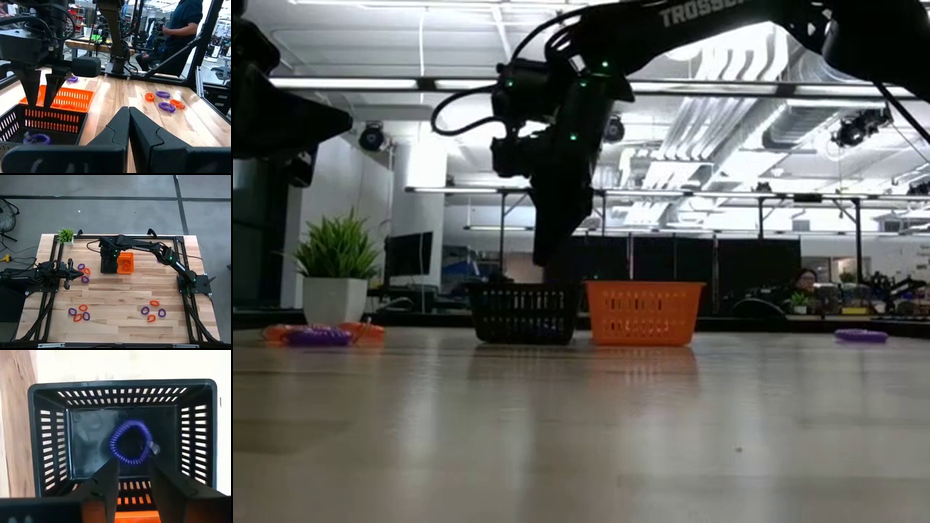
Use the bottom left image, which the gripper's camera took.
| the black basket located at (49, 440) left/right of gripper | left |
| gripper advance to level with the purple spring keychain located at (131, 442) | 7.2 cm |
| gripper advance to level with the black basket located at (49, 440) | 4.7 cm |
